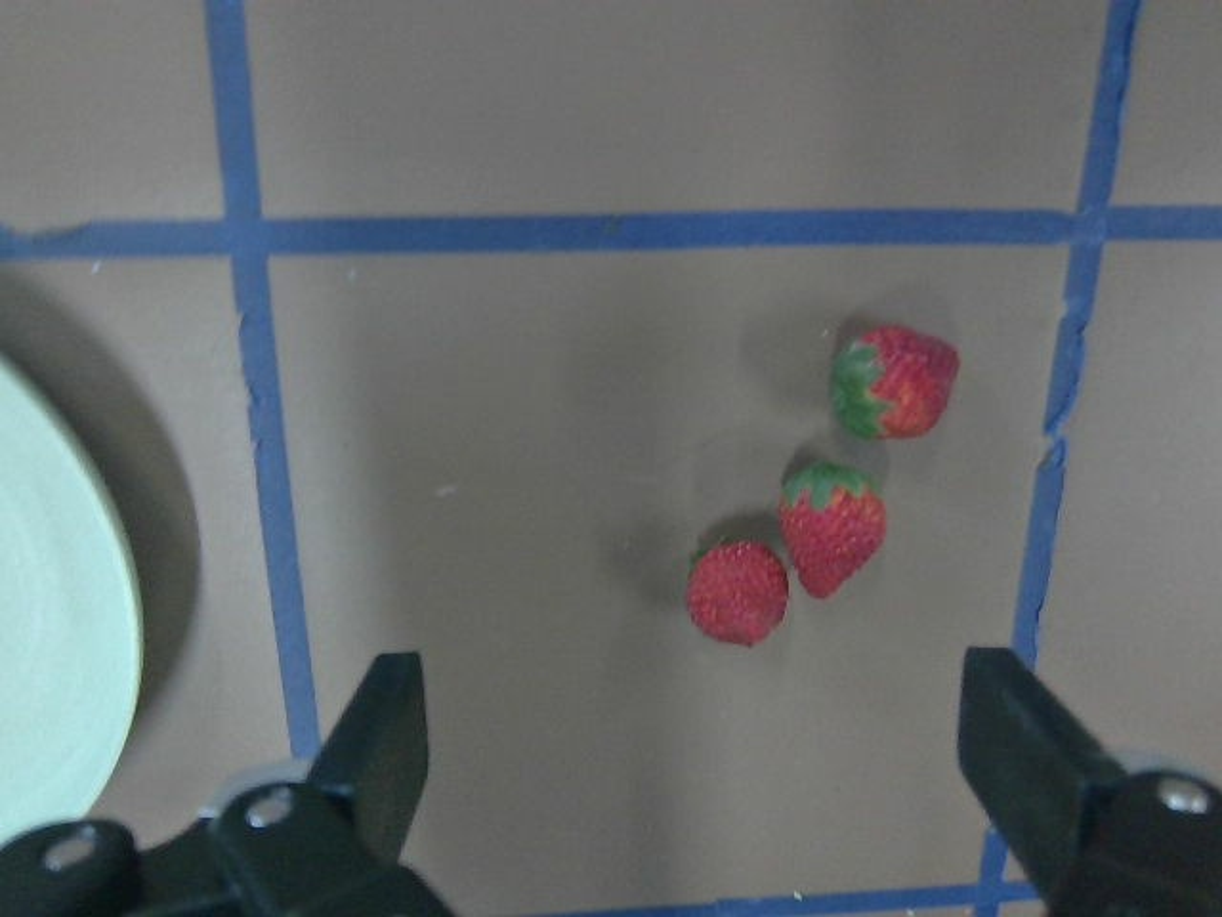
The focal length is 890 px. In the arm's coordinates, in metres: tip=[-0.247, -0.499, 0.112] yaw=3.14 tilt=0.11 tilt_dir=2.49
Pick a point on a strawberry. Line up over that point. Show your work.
Strawberry: pixel (892, 377)
Where the gripper would land: (638, 480)
Error right in the image: about 0.067 m
Error up in the image: about 0.035 m
Image right, in the arm's axes = (cos(yaw), sin(yaw)) = (cos(3.14), sin(3.14)) = (-1.000, 0.002)
Image up, in the arm's axes = (-sin(yaw), cos(yaw)) = (-0.002, -1.000)
Move = error right * image right + error up * image up = 0.067 * (-1.000, 0.002) + 0.035 * (-0.002, -1.000) = (-0.067, -0.035) m
Goal = tip + move = (-0.247, -0.499) + (-0.067, -0.035) = (-0.314, -0.534) m
Distance to move = sqrt((-0.067)^2 + (-0.035)^2) = 0.076 m
Lined up before the move (within 0.02 m)? 0.076 >= 0.02, so no
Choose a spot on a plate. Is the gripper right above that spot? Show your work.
Plate: pixel (69, 597)
Where the gripper would land: (638, 480)
Error right in the image: about -0.165 m
Error up in the image: about -0.024 m
Image right, in the arm's axes = (cos(yaw), sin(yaw)) = (cos(3.14), sin(3.14)) = (-1.000, 0.002)
Image up, in the arm's axes = (-sin(yaw), cos(yaw)) = (-0.002, -1.000)
Move = error right * image right + error up * image up = -0.165 * (-1.000, 0.002) + (-0.024) * (-0.002, -1.000) = (0.165, 0.024) m
Goal = tip + move = (-0.247, -0.499) + (0.165, 0.024) = (-0.082, -0.475) m
Distance to move = sqrt(0.165^2 + 0.024^2) = 0.167 m
Lined up (within 0.02 m)? 0.167 >= 0.02, so no
